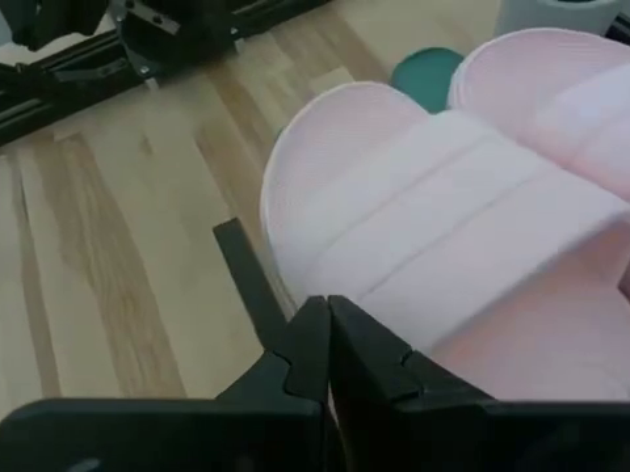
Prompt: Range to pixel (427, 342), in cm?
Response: About 10.7 centimetres from the camera.

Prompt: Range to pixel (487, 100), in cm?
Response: About 18.3 centimetres from the camera.

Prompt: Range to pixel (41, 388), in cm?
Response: About 31.6 centimetres from the camera.

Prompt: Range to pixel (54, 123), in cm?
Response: About 45.1 centimetres from the camera.

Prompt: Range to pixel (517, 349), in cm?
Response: About 13.2 centimetres from the camera.

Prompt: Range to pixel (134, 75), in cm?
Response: About 45.7 centimetres from the camera.

